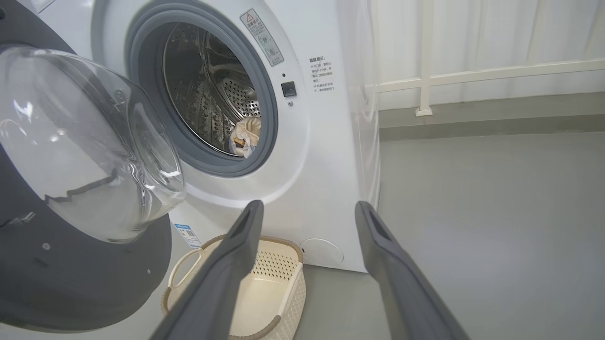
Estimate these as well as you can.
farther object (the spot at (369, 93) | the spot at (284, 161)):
The spot at (369, 93).
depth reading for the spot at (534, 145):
35.7 inches.
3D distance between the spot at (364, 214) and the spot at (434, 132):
49.0 inches.
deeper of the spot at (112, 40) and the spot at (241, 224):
The spot at (112, 40).
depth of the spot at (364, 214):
3.7 inches.
